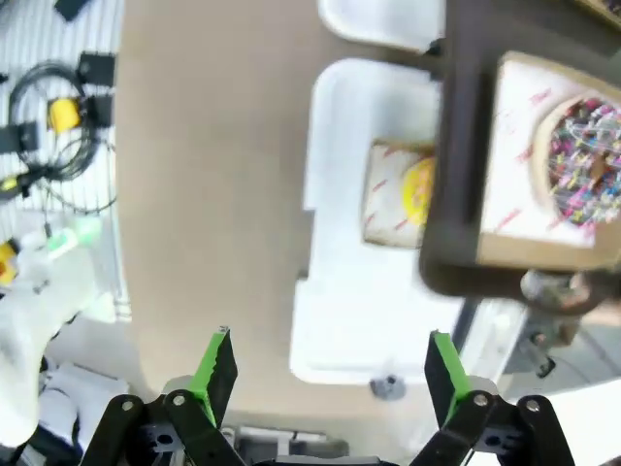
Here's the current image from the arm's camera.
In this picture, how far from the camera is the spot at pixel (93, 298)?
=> 61.8 centimeters.
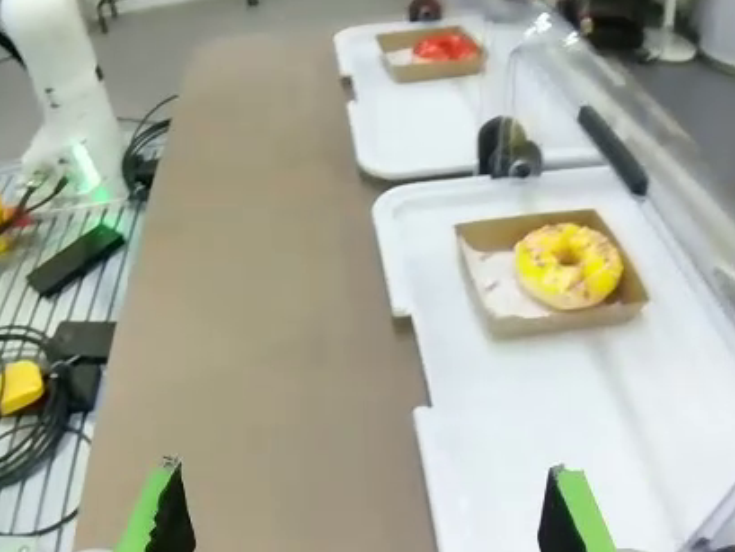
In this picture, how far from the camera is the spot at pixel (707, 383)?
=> 47.3 centimeters.
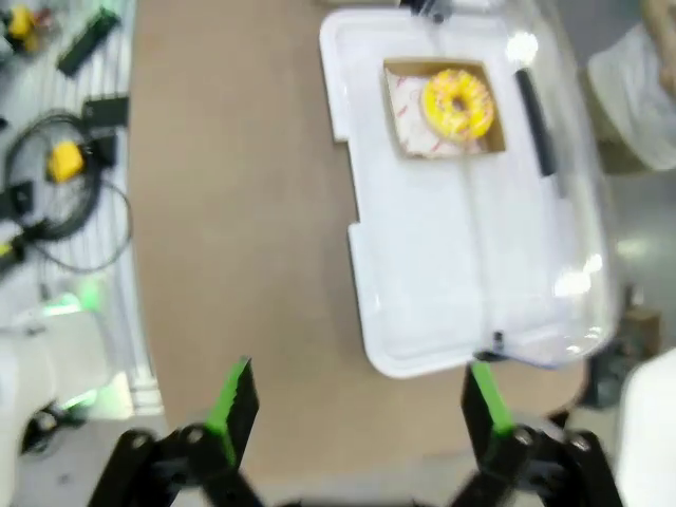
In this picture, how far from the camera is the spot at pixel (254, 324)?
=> 43.5 centimeters.
